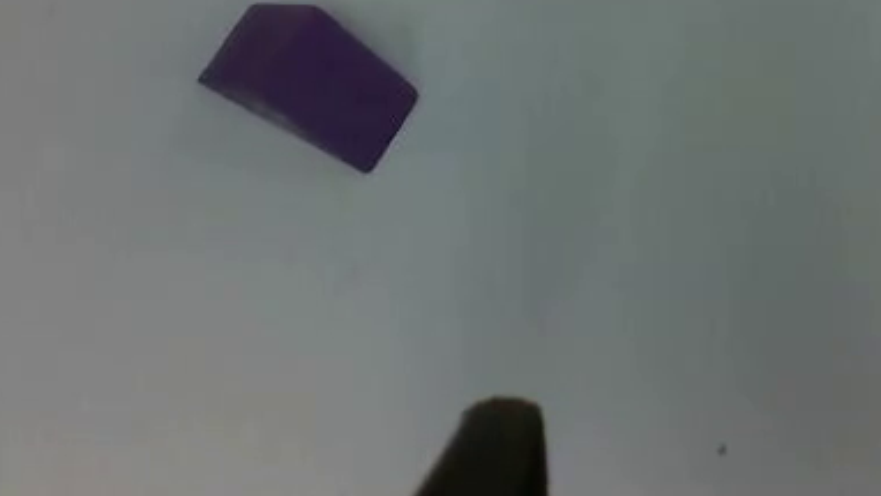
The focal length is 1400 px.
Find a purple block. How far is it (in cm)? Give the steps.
Pixel: (284, 65)
Endpoints: (231, 30), (401, 123)
Size in the image = √((401 - 231)² + (123 - 30)²) = 194 px
Actual size ≈ 5.7 cm
Distance = focal length × actual size / size in the image = 1400 × 5.7 / 194 = 41.1 cm
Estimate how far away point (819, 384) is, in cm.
38.0
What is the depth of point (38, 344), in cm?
38.2
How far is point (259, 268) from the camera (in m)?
0.390
